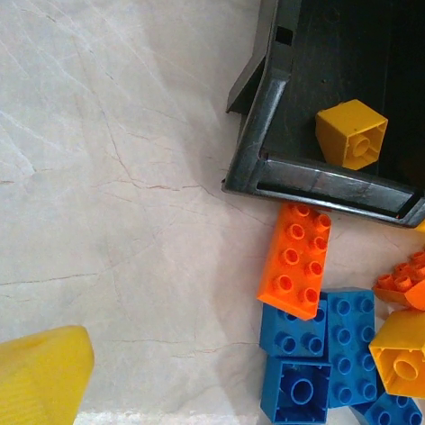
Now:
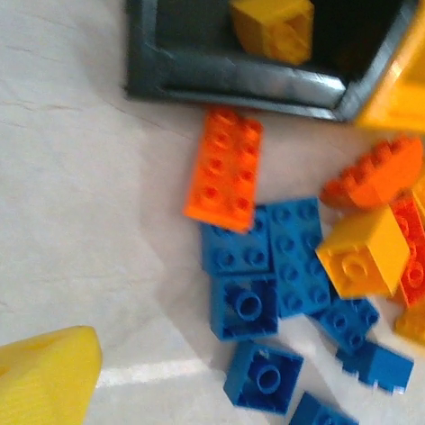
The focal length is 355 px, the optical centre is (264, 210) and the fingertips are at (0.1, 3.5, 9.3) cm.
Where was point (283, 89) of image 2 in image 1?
[358, 196]
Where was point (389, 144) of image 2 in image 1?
out of view
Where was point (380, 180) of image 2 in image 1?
out of view
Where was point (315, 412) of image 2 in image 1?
out of view
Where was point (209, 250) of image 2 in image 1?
[272, 332]
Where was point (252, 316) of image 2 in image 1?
[303, 401]
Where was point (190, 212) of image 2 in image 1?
[264, 298]
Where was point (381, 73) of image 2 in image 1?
out of view
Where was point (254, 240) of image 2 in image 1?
[313, 327]
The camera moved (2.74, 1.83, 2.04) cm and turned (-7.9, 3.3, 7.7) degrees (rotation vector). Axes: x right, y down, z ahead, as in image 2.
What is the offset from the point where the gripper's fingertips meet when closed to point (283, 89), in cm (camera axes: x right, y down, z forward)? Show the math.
In image 1: (358, 196)
Lens distortion: small
With the camera's turn undone = (358, 196) rotated by (7.9, -3.3, -7.7) degrees = (332, 136)
Parallax in x = 332 - 283 = 49 px
Pixels from centre = 332 - 264 = 68 px
Depth = (focal length * move right - pixels from centre * move ahead) / parallax = (355 * 2.74 - 68 * 2.04) / 49 = (972.7 - 138.72) / 49 = 833.98 / 49 = 17.0 cm
Right of the camera = (x - centre x) * depth / focal length = (283 - 264) * 17.0 / 355 = 0.9 cm
Down from the camera = (y - centre y) * depth / focal length = (89 - 210) * 17.0 / 355 = -5.8 cm
Offset = (right, down, depth) - fingertips = (0.9, -5.8, 17.0) - (0.1, 3.5, 9.3) = (0.8, -9.3, 7.7) cm
Between the fingers? no
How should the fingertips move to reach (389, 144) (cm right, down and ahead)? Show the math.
In image 1: out of view, so can't triangulate
Depth ~ 22.0 cm
Right of the camera = (x - centre x) * depth / focal length = (389 - 264) * 22.0 / 355 = 7.7 cm
Down from the camera = (y - centre y) * depth / focal length = (144 - 210) * 22.0 / 355 = -4.1 cm
Offset = (right, down, depth) - fingertips = (7.7, -4.1, 22.0) - (0.1, 3.5, 9.3) = (7.6, -7.6, 12.7) cm
Between the fingers? no
